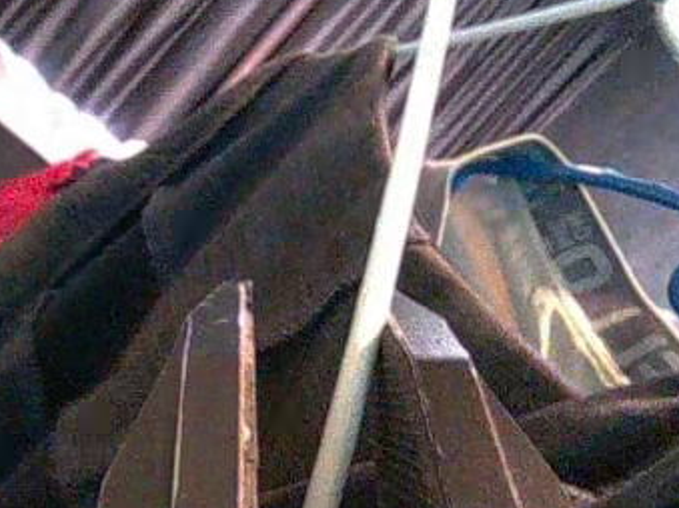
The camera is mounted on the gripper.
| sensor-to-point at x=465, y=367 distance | 8.7 cm |
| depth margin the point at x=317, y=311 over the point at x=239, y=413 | 4.7 cm |
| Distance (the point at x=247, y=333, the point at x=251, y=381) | 0.7 cm |
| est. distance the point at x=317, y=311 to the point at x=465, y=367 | 4.2 cm |
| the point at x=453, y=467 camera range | 7.6 cm |
